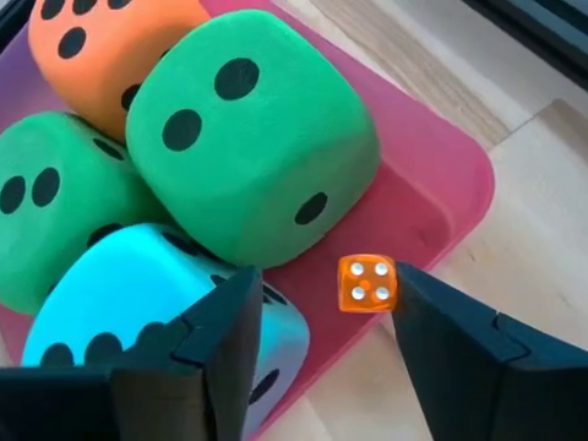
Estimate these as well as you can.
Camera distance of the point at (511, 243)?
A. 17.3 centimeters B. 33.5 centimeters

A

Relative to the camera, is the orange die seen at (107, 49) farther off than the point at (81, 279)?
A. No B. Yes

B

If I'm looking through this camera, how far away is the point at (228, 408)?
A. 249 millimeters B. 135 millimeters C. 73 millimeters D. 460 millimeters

C

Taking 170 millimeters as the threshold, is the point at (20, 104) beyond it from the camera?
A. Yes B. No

A

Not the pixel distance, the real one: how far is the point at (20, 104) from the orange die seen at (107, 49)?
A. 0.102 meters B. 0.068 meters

A

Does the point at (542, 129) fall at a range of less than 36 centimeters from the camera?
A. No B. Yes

B

